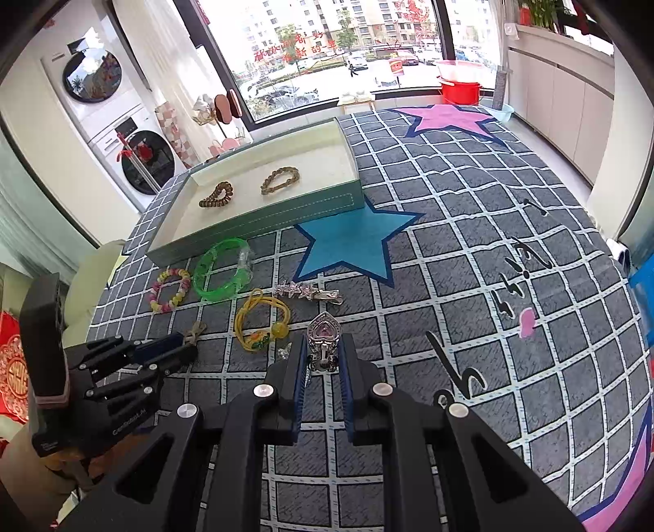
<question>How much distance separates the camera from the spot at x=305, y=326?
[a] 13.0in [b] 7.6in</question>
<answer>b</answer>
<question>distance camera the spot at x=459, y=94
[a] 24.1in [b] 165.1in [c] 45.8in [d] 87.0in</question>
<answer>c</answer>
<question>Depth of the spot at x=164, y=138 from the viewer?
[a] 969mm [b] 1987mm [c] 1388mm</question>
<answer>c</answer>
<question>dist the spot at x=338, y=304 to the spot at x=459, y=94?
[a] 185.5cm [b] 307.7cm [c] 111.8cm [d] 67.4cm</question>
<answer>a</answer>
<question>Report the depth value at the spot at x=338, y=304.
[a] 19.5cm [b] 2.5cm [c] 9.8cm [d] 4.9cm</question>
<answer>a</answer>
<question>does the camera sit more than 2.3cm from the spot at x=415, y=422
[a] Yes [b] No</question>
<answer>a</answer>
